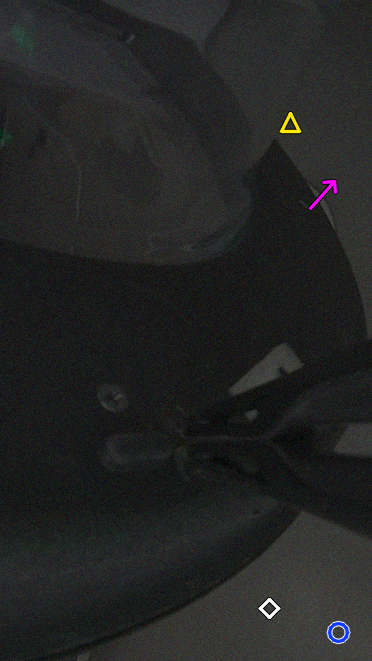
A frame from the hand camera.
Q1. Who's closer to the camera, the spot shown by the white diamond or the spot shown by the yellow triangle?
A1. spot shown by the yellow triangle

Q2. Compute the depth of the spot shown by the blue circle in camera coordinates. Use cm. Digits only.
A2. 63.4

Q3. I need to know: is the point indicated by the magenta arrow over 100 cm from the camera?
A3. no

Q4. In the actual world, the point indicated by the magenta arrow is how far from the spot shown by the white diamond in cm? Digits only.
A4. 69.6

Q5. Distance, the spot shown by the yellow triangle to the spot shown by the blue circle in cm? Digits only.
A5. 75.9

